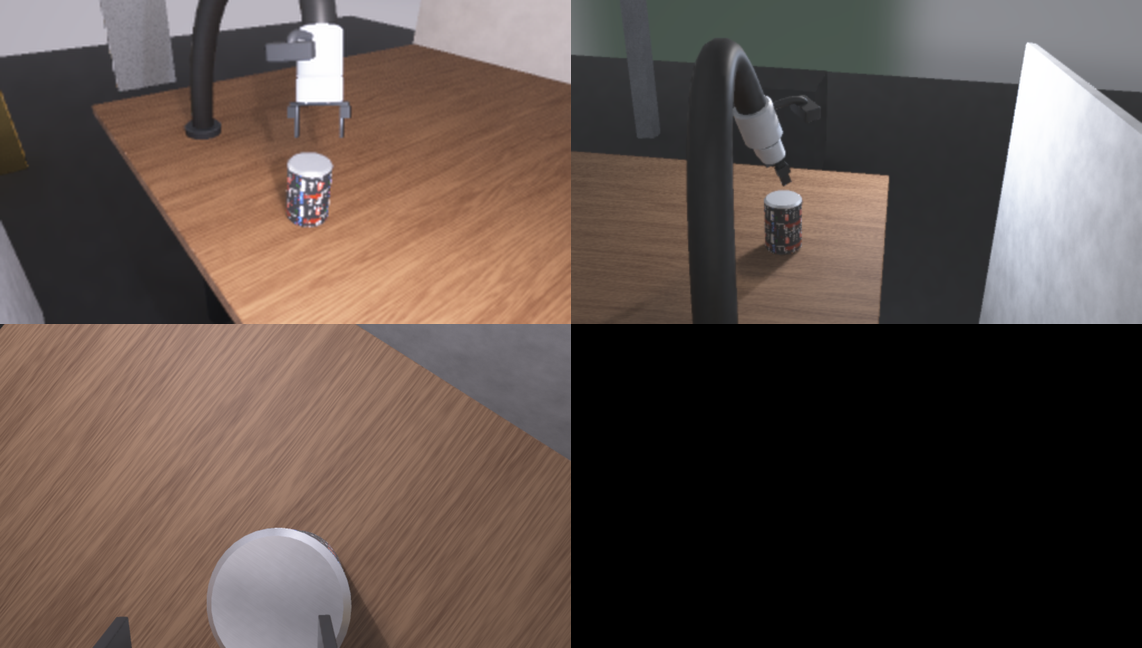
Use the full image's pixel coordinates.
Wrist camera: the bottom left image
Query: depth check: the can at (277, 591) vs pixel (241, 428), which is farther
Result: Pixel (241, 428) is the farther one.
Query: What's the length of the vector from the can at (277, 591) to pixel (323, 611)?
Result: 2.4 cm or so.
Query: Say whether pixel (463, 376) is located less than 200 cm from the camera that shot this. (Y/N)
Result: Y
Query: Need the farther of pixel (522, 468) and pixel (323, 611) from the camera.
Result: Pixel (522, 468) is deeper.
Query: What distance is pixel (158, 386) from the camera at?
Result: It's about 31.5 cm away.
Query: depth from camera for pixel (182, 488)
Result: Around 29.8 cm.
